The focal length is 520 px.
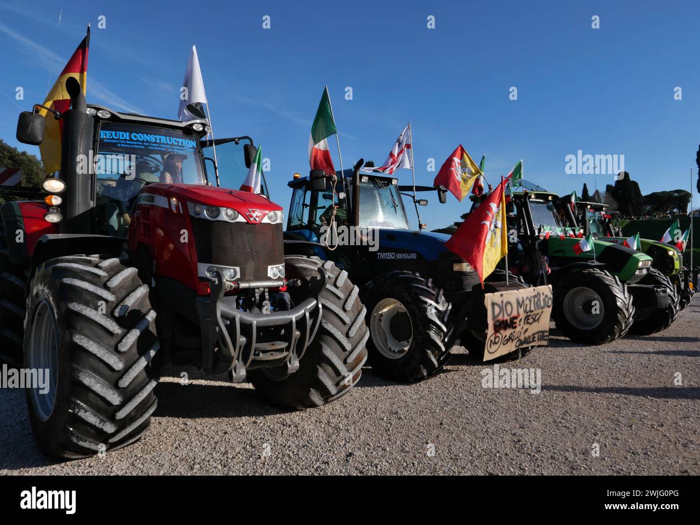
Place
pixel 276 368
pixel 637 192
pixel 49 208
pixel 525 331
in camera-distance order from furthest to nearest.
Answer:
pixel 637 192, pixel 525 331, pixel 49 208, pixel 276 368

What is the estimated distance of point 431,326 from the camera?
521 centimetres

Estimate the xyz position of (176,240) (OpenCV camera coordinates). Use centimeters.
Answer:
(-117, -15, 348)

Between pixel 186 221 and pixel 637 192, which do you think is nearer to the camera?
pixel 186 221

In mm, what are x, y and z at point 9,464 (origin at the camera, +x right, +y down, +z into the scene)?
(-2113, 1255, 3203)

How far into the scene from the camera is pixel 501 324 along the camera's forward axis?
5.45m

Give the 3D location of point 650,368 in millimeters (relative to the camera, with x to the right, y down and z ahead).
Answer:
(3565, 1264, 6145)

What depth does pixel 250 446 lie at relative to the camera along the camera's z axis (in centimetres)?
354

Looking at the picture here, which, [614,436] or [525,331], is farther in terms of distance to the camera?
[525,331]

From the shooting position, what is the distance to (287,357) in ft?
11.6

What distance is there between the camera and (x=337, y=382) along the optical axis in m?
4.07

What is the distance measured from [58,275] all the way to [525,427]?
348cm

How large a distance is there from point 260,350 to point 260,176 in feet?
9.16

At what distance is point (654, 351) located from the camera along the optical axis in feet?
23.9

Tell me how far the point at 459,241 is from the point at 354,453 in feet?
9.75

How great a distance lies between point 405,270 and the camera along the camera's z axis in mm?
6540

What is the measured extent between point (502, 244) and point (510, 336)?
3.37 feet

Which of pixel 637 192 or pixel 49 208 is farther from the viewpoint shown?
pixel 637 192

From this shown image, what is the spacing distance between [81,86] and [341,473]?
3975mm

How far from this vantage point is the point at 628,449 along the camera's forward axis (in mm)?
3612

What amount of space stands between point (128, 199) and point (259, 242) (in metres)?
1.57

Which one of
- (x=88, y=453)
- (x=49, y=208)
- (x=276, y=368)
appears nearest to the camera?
(x=88, y=453)

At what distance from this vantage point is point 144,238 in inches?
147
